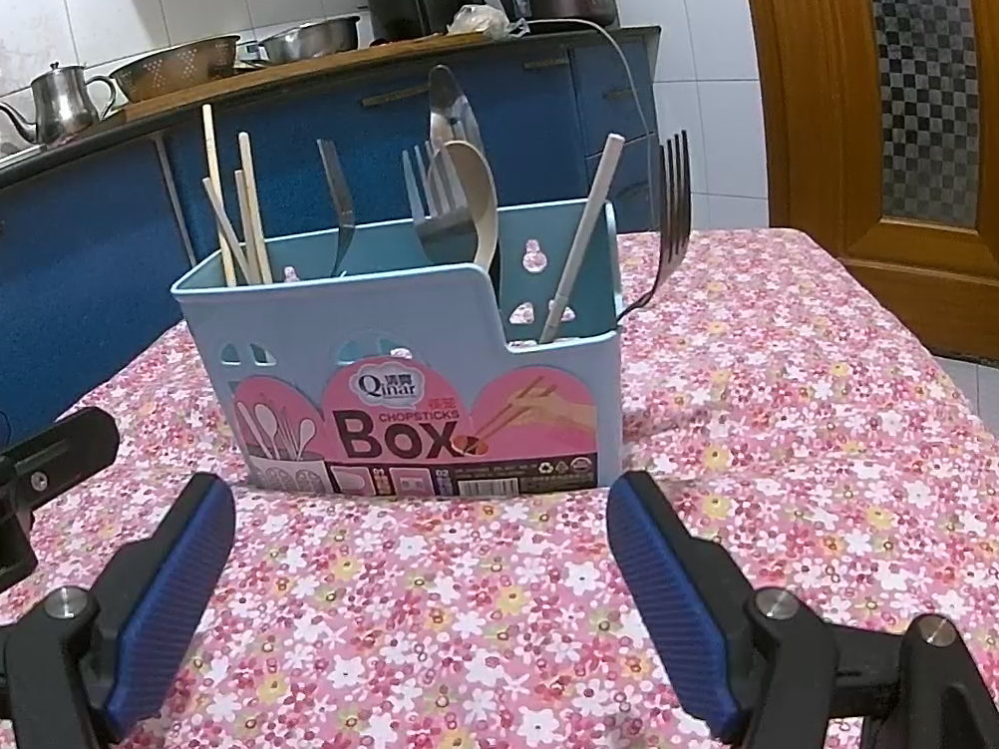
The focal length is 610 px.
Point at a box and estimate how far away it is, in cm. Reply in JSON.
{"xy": [385, 377], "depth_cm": 24.6}
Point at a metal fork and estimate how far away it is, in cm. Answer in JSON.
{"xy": [673, 233], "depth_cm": 18.8}
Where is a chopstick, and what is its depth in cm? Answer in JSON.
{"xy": [612, 143], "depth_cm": 23.9}
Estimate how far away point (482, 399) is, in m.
0.242
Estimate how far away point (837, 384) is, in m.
0.265
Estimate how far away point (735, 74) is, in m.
1.261
